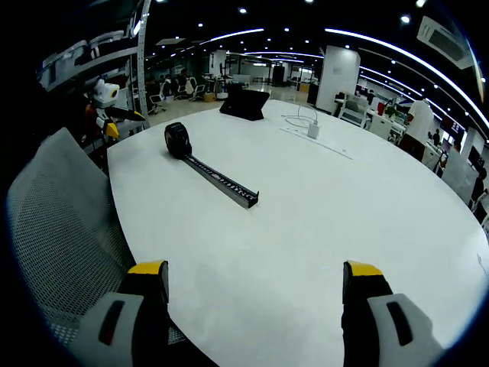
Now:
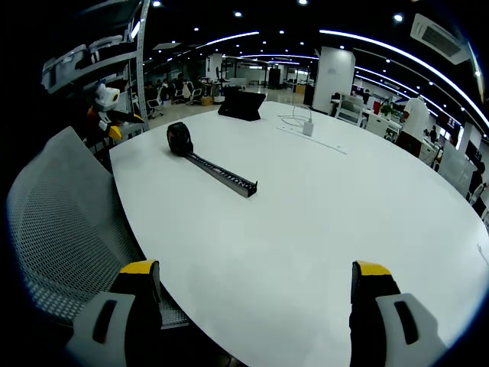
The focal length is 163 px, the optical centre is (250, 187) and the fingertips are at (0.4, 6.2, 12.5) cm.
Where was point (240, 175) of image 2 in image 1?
[240, 183]
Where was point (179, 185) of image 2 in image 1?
[175, 191]
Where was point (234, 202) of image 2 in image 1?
[233, 213]
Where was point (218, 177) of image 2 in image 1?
[217, 184]
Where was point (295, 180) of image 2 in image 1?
[298, 188]
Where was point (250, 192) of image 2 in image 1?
[251, 203]
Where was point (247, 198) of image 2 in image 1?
[247, 209]
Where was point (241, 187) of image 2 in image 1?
[242, 197]
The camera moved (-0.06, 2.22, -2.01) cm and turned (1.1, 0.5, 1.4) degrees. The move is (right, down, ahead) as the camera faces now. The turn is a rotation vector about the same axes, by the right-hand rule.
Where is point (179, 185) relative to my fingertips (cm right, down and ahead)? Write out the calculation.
Same point in image 1: (175, 191)
Lens distortion: too large to triangulate
Estimated depth ~ 31.6 cm
Right of the camera ~ -14.9 cm
Down from the camera ~ -0.5 cm
From the fingertips = (right, down, depth) - fingertips = (-14.9, -0.5, 31.6) - (0.4, 6.2, 12.5) = (-15.3, -6.7, 19.1) cm
Between the fingers? no
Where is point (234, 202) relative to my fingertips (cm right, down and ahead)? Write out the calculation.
Same point in image 1: (233, 213)
Lens distortion: small
Corrected for the turn = (233, 213) rotated by (-1.1, -0.5, -1.4) degrees = (232, 217)
Disparity in y = 217 - 202 = 15 px
Pixels from centre = 217 - 187 = 30 px
Depth = (focal length * move down - pixels from centre * move ahead) / disparity = (163 * 2.22 - 30 * (-2.01)) / 15 = (361.86 - (-60.3)) / 15 = 422.16 / 15 = 28.1 cm
Right of the camera = (x - centre x) * depth / focal length = (234 - 250) * 28.1 / 163 = -2.8 cm
Down from the camera = (y - centre y) * depth / focal length = (202 - 187) * 28.1 / 163 = 2.6 cm
From the fingertips = (right, down, depth) - fingertips = (-2.8, 2.6, 28.1) - (0.4, 6.2, 12.5) = (-3.2, -3.6, 15.6) cm
Between the fingers? no
